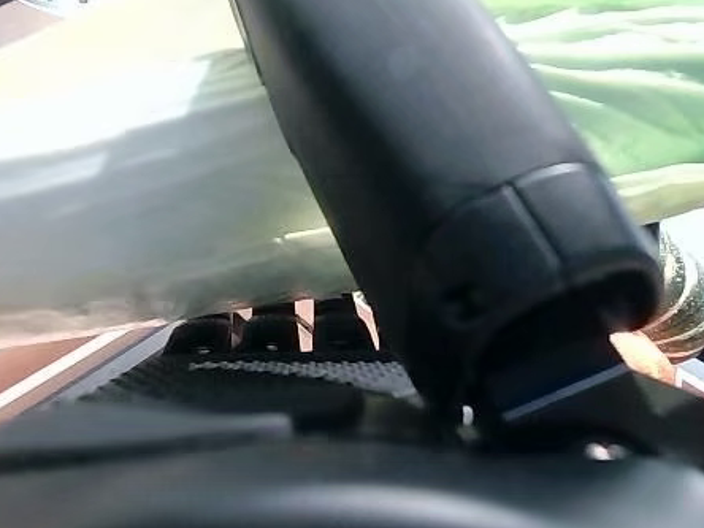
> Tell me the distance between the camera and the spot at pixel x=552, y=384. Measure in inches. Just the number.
2.4
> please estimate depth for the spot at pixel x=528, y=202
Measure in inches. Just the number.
2.2
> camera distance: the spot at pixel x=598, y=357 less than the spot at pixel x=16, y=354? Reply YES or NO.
YES
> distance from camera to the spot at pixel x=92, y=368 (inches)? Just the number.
20.6
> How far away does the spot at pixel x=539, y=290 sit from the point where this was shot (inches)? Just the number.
2.1
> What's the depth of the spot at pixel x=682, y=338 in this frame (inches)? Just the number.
21.4
